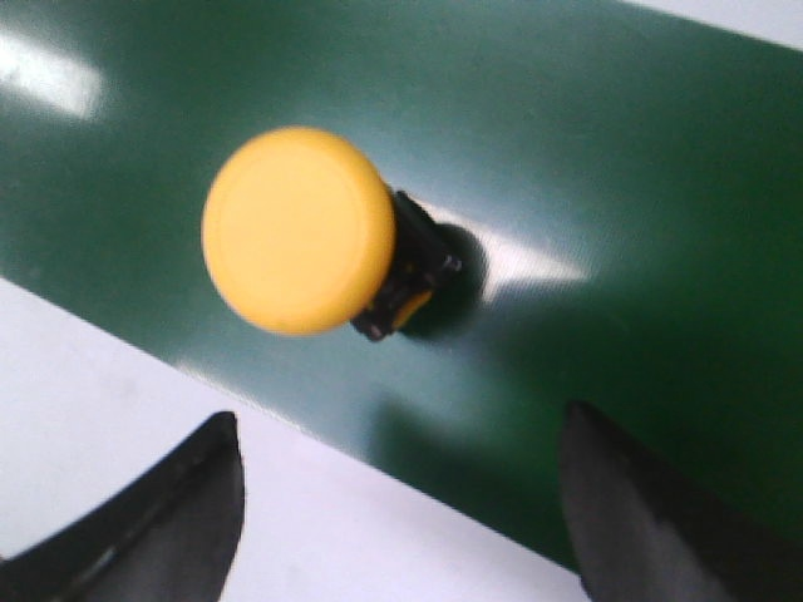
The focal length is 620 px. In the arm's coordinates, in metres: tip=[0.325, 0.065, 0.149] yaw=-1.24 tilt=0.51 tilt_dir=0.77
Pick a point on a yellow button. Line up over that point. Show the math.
Yellow button: pixel (299, 226)
Spot straight below the gripper: (464, 415)
Error right in the image ≈ -0.018 m
Error up in the image ≈ 0.042 m
Image right, in the arm's axes = (cos(yaw), sin(yaw)) = (cos(-1.24), sin(-1.24)) = (0.325, -0.946)
Image up, in the arm's axes = (-sin(yaw), cos(yaw)) = (0.946, 0.325)
Move = error right * image right + error up * image up = -0.018 * (0.325, -0.946) + 0.042 * (0.946, 0.325) = (0.034, 0.031) m
New position = tip + move = (0.325, 0.065) + (0.034, 0.031) = (0.359, 0.096) m
Length of the move = sqrt(0.034^2 + 0.031^2) = 0.046 m
Already lined up (within 0.02 m)? 0.046 >= 0.02, so no
